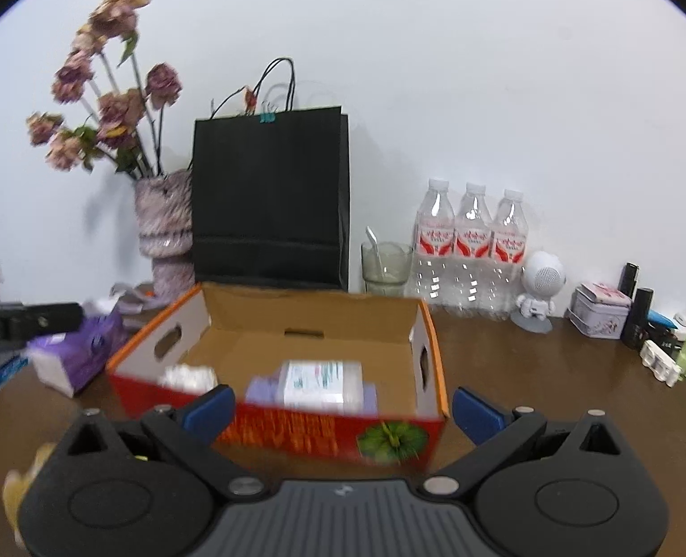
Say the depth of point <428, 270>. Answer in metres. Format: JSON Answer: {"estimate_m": 0.541}
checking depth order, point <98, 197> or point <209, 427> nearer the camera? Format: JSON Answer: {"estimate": "point <209, 427>"}
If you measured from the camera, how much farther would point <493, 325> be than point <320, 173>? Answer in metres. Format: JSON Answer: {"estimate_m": 0.077}
